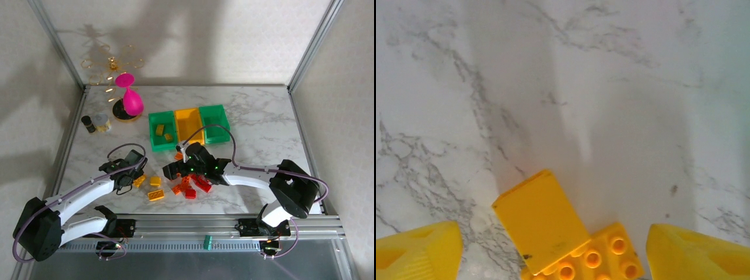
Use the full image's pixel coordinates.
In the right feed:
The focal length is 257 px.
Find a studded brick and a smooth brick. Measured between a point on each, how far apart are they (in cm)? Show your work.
Studded brick: at (587, 277), depth ≈ 14.0 cm
Smooth brick: at (540, 219), depth ≈ 11.7 cm
Offset in the image plane ≈ 4.5 cm
Depth offset = 14.0 - 11.7 = 2.3 cm
Distance = sqrt(offset in the image plane^2 + depth offset^2) = sqrt(4.5^2 + 2.3^2) = 5.1 cm
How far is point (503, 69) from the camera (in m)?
0.148
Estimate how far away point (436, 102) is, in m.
0.144
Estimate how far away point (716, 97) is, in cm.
16.0
